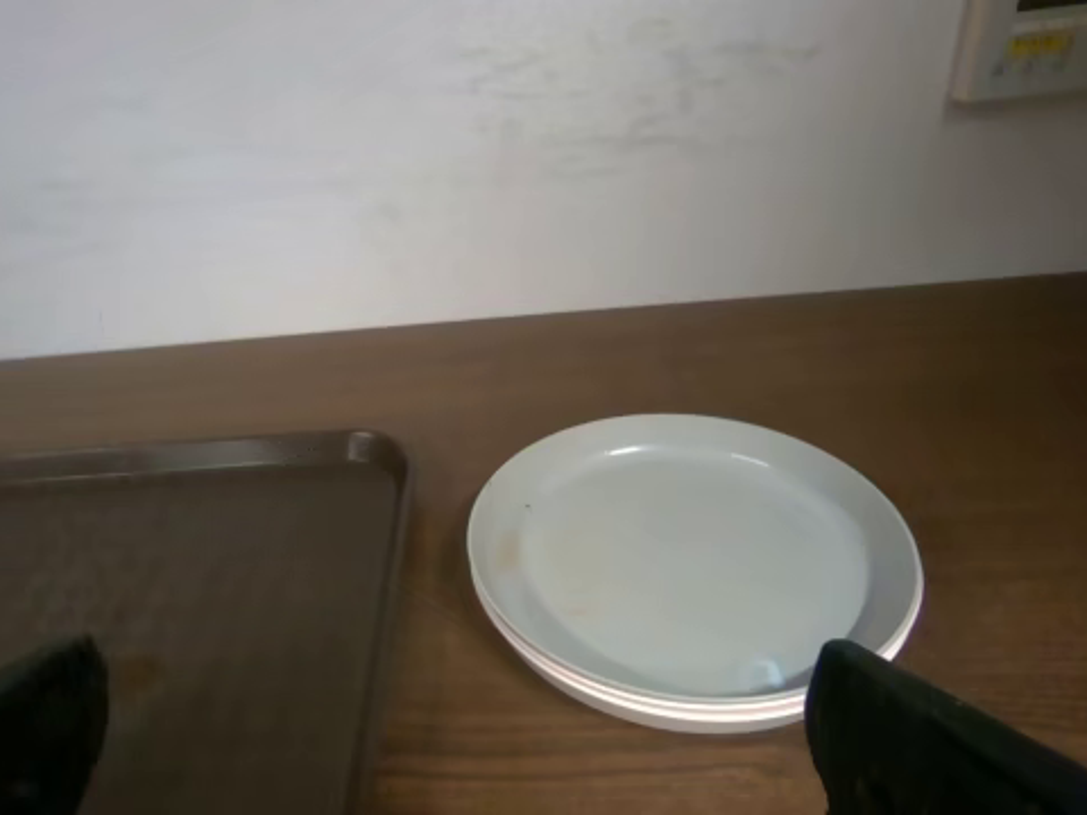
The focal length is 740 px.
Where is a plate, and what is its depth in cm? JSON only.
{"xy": [689, 546], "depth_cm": 34.1}
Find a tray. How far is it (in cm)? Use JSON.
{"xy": [204, 551], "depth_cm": 38.7}
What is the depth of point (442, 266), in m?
0.601
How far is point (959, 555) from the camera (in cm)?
32.9
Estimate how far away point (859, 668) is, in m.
0.084
